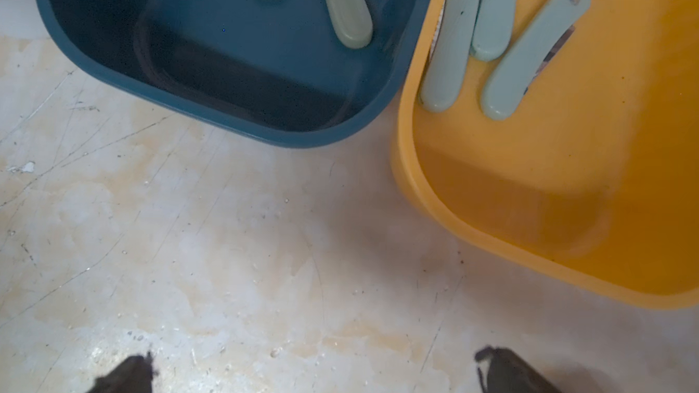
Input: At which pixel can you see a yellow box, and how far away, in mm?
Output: [403, 162], 148mm
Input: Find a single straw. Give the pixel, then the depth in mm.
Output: I'd need a view that shows the single straw, and this one doesn't.
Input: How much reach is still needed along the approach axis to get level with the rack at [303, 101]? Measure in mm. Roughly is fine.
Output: I don't see any rack in this image.
